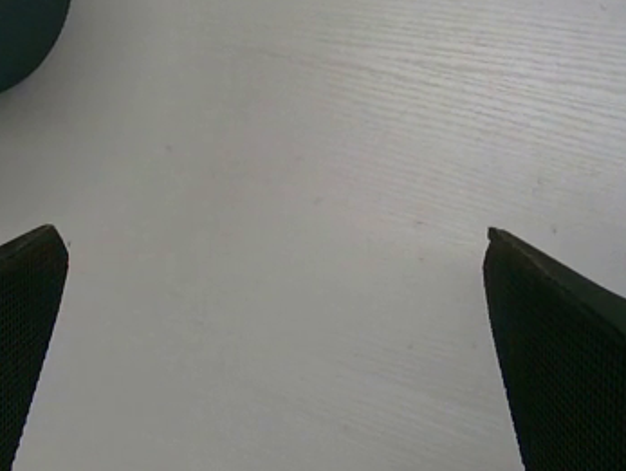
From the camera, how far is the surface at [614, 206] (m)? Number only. 0.392
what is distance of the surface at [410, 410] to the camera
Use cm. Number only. 42.8
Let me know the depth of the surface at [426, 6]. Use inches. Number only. 16.9
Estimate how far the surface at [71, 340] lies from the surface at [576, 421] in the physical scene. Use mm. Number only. 459
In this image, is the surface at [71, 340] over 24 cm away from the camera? Yes
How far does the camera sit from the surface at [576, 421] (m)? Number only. 0.104
